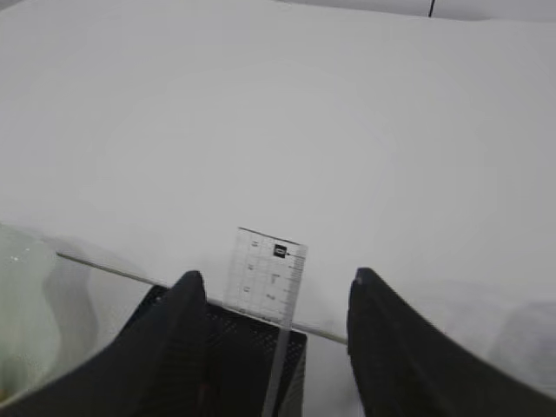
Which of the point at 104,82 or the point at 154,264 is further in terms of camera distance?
the point at 104,82

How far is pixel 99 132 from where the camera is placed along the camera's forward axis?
0.457 m

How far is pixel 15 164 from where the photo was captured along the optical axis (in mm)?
420

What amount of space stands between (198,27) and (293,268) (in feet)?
1.912

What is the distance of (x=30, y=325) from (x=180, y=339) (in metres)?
0.216

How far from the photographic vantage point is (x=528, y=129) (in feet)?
1.438

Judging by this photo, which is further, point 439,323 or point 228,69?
point 228,69

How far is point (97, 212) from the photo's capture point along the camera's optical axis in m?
0.369

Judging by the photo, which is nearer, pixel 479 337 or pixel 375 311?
pixel 375 311

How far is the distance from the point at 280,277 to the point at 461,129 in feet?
1.158

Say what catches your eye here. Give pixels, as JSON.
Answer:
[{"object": "clear ruler", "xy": [264, 279]}]

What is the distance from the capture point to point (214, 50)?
595mm

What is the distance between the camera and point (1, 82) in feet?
1.787

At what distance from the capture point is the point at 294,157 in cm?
41.8

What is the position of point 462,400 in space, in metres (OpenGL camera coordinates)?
(0.026, -0.030, -0.062)

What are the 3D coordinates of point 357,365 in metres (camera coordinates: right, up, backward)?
(0.020, -0.045, -0.111)

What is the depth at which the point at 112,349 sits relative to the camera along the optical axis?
80 mm

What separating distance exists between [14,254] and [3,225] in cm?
2.3
